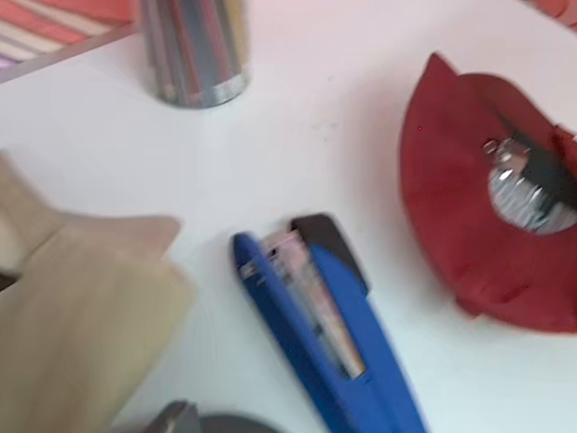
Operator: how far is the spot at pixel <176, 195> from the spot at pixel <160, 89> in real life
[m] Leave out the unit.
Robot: 0.093
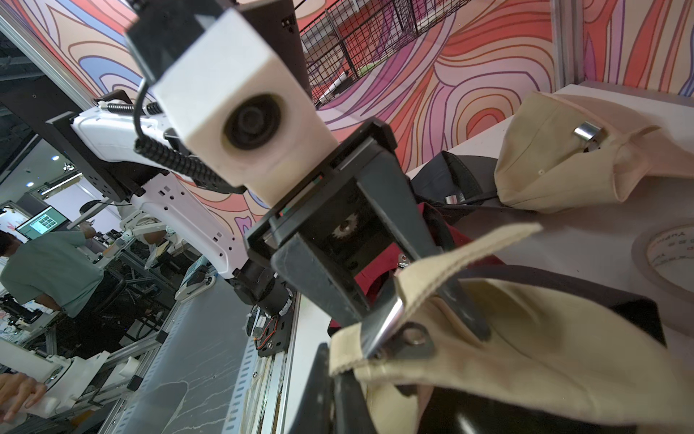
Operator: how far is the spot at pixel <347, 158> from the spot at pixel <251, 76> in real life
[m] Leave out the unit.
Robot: 0.079
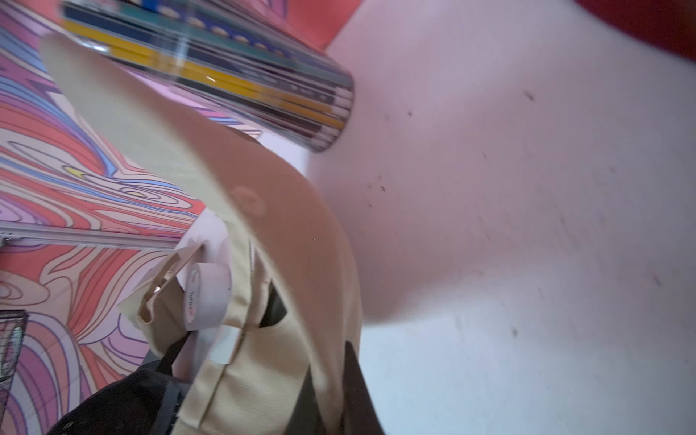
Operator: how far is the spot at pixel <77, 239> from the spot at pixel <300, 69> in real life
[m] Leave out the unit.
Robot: 0.851
